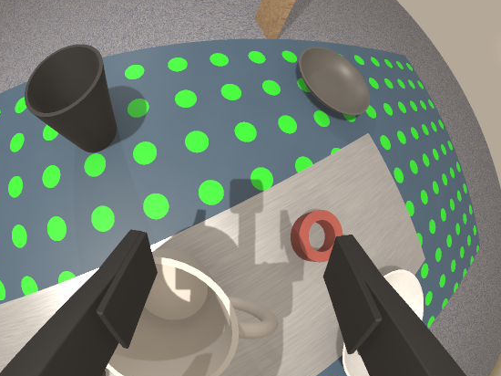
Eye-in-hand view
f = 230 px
What about the cup at x=65, y=88, within 10 in of the jaw tips?
Answer: yes
The mug at x=187, y=326: offset from the fingertips, in the hand frame, in inches?
Answer: 1.7 to the left / 4.5 down / 1.3 forward
How far back from the lens is the roll of tape at x=301, y=235, in inches? Digits only.
Answer: 8.0
Is the roll of tape at x=301, y=235 rightward of where the gripper currently is?
Answer: yes
